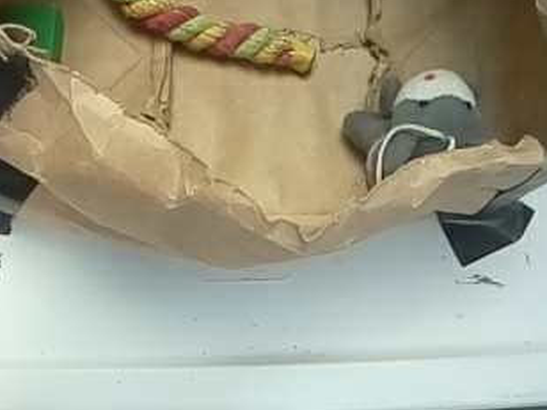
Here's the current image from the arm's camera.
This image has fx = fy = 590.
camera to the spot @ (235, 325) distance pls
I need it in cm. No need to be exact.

That's 28 centimeters.

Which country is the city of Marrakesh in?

Morocco

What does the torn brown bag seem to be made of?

Brown paper

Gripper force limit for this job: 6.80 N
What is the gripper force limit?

6.80 N

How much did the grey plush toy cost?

Can't tell from the photo

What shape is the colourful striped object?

It is a long, slightly curved rod with a twisted, rope-like form.

